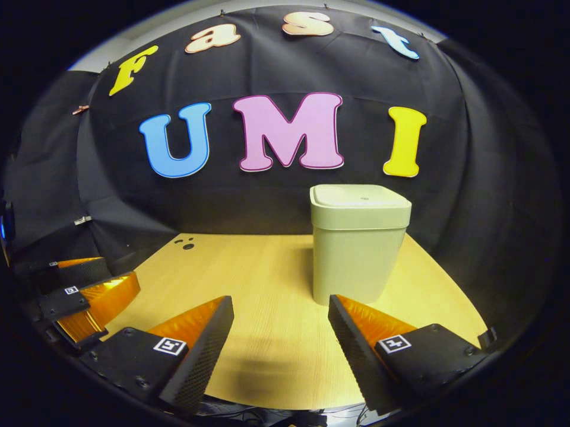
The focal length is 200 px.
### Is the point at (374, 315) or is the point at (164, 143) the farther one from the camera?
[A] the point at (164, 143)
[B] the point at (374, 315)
A

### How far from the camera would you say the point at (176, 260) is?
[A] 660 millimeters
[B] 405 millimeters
A

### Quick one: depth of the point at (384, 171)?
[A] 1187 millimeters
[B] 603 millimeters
B

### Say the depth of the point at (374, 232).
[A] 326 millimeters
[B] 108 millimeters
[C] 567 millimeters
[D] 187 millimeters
A

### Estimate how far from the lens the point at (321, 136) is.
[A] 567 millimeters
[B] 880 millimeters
A

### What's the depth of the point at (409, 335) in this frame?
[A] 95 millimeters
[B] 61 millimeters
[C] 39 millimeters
B

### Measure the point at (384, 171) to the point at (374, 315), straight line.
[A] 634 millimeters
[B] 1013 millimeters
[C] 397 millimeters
A

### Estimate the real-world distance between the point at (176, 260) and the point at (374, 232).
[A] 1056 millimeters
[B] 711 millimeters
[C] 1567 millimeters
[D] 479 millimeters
B

